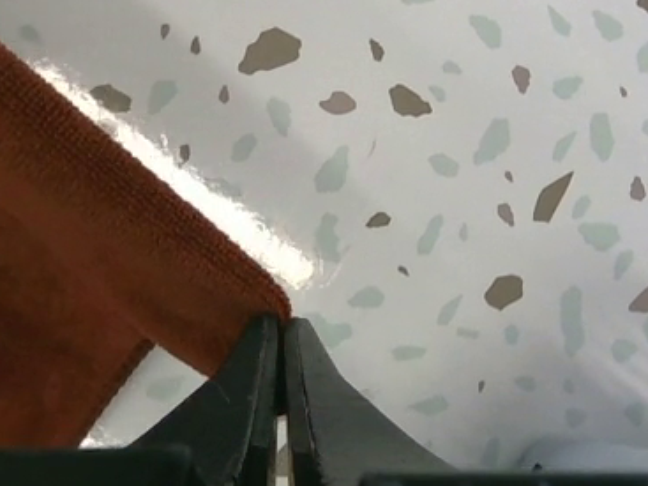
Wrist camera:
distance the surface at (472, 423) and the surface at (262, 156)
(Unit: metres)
approx. 0.149 metres
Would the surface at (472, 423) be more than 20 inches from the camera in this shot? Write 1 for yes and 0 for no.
0
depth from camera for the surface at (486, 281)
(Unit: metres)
approx. 0.298 metres
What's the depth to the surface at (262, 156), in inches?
approx. 10.2 inches
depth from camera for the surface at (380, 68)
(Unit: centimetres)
approx. 27.1 centimetres
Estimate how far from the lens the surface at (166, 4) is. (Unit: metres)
approx. 0.241 metres
